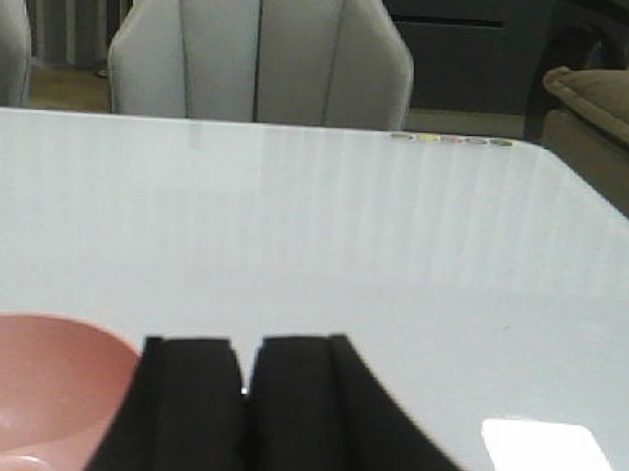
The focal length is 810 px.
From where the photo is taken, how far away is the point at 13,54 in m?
1.196

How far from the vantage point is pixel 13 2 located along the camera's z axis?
3.990ft

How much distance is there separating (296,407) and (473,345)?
1.454 ft

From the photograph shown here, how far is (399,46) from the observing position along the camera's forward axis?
1245mm

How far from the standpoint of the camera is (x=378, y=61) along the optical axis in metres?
1.254

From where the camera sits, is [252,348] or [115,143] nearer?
[252,348]

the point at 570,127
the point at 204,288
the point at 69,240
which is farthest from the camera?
the point at 570,127

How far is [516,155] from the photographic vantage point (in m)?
0.892

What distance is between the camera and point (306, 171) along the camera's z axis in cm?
77.7

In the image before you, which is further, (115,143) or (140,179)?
(115,143)

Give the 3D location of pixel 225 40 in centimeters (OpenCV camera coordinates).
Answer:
(-14.7, -32.6, 132.4)

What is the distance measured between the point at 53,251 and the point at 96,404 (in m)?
0.220

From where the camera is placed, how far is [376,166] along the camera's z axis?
80.8 cm

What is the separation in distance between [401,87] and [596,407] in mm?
819

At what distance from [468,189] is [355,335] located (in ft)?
0.990

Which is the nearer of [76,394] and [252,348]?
[76,394]

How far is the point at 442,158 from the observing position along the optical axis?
85.4cm

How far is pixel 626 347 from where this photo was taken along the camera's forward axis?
1.798ft

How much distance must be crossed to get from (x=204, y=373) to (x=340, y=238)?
548mm

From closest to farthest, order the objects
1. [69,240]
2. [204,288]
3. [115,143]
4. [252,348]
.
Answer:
[252,348], [204,288], [69,240], [115,143]

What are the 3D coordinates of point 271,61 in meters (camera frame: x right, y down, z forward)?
(-0.071, -0.294, 1.349)

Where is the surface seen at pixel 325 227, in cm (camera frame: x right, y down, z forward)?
(0.9, -0.7, 66.4)

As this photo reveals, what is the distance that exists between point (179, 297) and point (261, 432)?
1.479 feet
